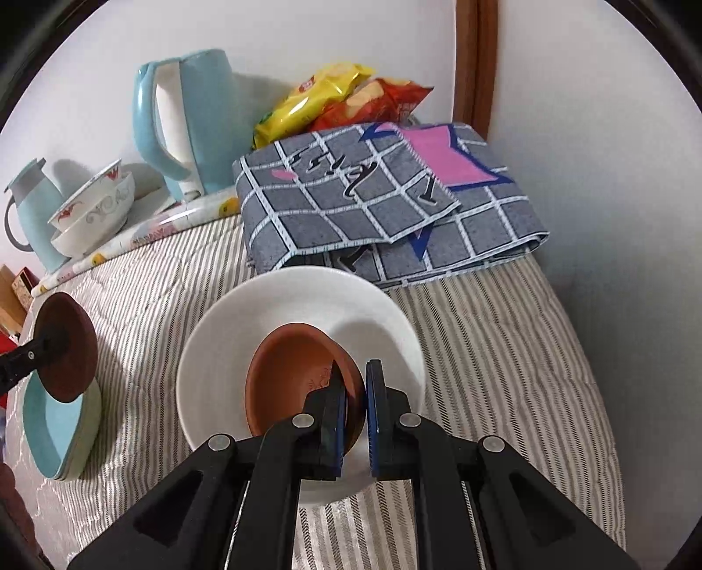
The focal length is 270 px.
| the terracotta dish located at (298, 381) depth (from camera) | 12.9 cm |
| distance from camera to the white bowl located at (306, 298) | 15.2 cm |
| far object pixel (237, 463) vs pixel (543, 309) | Pixel (543, 309) |
| pixel (260, 176) z distance from camera | 21.3 cm |
| distance from camera to pixel (465, 260) | 20.6 cm |
| nearer item, pixel (488, 433) vs pixel (566, 302) | Pixel (488, 433) |
| pixel (228, 453) distance from viewpoint | 6.1 cm |
